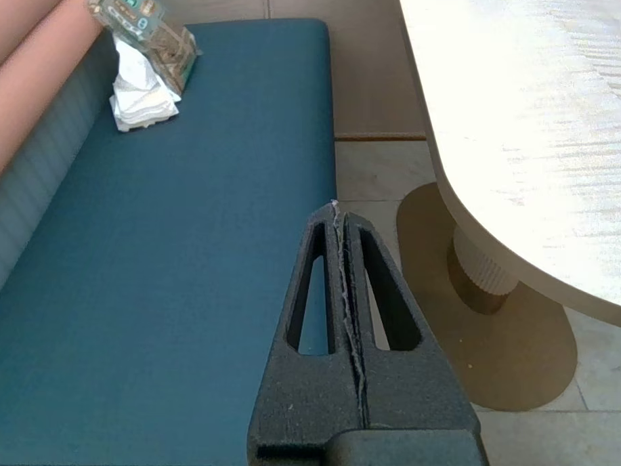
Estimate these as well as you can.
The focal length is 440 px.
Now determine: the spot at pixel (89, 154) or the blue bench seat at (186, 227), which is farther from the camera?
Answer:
the spot at pixel (89, 154)
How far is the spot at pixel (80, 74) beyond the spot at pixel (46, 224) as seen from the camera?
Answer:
15.0 cm
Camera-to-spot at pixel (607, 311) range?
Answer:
30.6 cm
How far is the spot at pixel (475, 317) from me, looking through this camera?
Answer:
108.8 cm
